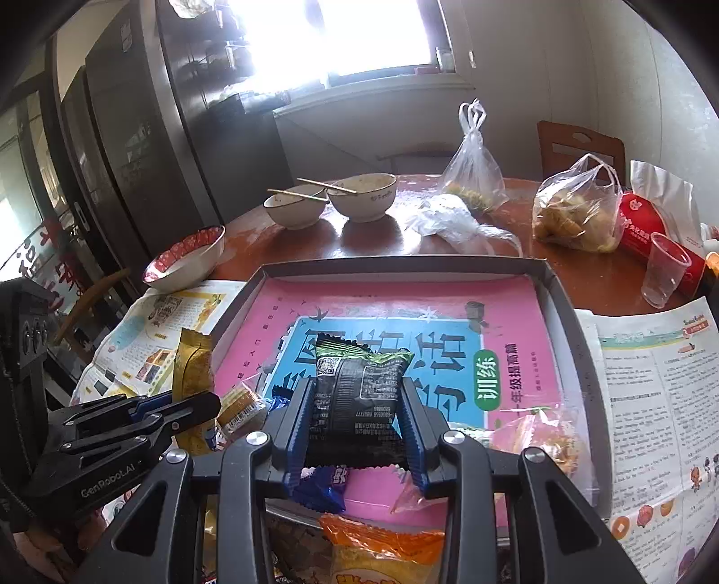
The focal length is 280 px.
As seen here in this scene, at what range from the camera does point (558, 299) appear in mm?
188

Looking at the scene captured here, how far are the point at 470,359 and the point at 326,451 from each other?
13.5 cm

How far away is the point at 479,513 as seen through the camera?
1.84 inches

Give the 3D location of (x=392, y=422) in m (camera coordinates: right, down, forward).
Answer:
(0.014, 0.042, 0.101)

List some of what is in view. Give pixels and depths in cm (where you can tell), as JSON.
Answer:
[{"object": "gold packet", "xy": [193, 360], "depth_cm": 14.7}, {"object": "plastic cup", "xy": [665, 270]}, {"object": "orange packet", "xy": [382, 553]}, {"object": "clear-wrapped pastry", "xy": [544, 436]}]

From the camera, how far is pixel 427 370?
19.5 cm

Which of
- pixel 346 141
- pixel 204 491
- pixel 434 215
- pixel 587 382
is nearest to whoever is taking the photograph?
pixel 204 491

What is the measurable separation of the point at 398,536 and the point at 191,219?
99.0 cm

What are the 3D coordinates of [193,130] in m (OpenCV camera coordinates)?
(-0.535, -0.600, 0.633)

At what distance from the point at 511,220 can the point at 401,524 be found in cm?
42.0

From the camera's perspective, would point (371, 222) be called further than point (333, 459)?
Yes

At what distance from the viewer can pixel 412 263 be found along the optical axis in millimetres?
261

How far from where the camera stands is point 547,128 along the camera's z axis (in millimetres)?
658

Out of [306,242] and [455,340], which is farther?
[306,242]

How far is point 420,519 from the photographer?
0.120 meters

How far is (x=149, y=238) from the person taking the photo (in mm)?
898

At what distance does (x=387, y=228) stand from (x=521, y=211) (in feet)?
0.775

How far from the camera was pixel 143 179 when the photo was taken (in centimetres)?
69.1
